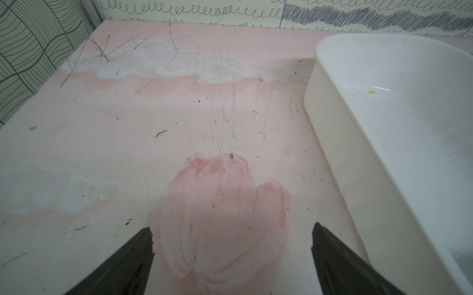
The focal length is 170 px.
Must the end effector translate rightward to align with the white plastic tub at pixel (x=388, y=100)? Yep
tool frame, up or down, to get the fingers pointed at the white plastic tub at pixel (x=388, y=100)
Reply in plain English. Move up.
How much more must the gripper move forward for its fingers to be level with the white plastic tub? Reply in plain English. 158 mm from the fingertips.
